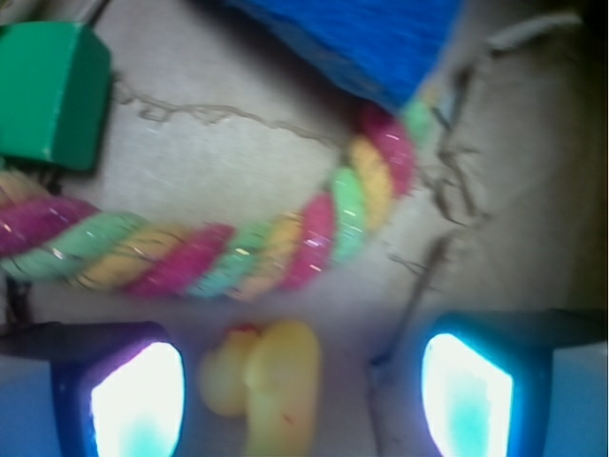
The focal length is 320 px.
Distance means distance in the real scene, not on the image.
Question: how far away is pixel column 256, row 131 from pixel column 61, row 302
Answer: 0.069 m

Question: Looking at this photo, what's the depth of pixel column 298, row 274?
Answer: 0.074 m

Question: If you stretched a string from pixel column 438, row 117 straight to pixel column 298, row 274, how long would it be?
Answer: 0.063 m

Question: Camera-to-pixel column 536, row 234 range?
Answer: 0.092 m

